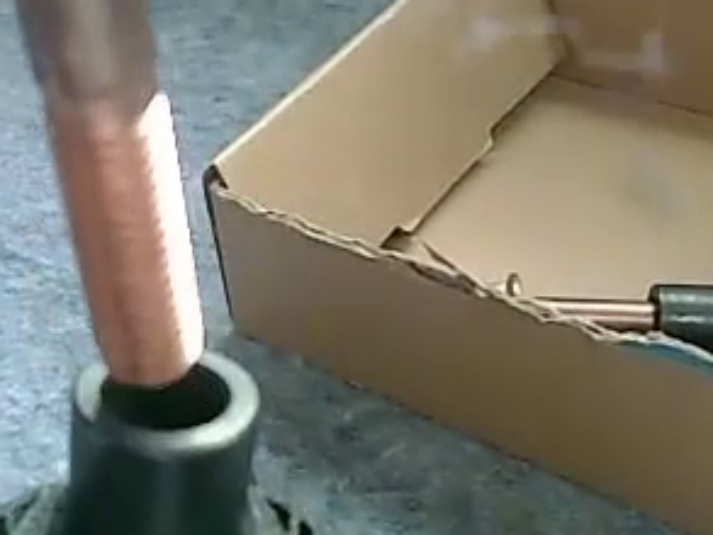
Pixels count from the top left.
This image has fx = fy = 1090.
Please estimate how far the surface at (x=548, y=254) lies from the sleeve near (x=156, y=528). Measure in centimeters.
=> Somewhere around 22.1 cm.
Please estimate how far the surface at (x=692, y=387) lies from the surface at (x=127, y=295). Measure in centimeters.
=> Somewhere around 14.6 cm.
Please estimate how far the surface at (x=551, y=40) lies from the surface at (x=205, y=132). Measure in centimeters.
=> Somewhere around 11.3 cm.
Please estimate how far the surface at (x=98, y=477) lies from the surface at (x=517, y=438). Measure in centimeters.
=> Somewhere around 16.5 cm.
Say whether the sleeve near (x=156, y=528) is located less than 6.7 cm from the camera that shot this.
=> no
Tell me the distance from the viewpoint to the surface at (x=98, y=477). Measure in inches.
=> That's 3.9 in.
